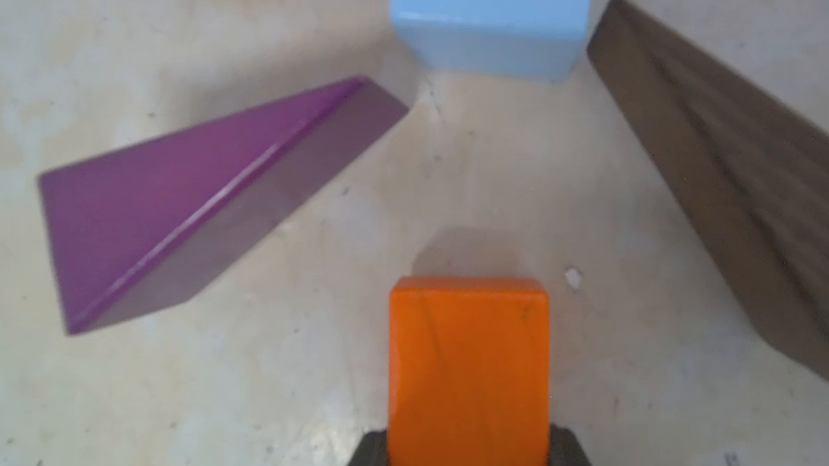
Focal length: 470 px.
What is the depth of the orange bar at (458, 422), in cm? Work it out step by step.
Physical size ≈ 2.8 cm
Opposite edges: (389, 422), (548, 423)
Size in the image = sqrt((548 - 389)^2 + (423 - 422)^2) = 159 px
Distance from the camera = focal length * physical size / size in the image = 470 * 2.8 / 159 = 8.3 cm
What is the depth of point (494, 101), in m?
0.10
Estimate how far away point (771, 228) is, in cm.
6.8
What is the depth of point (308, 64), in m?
0.10
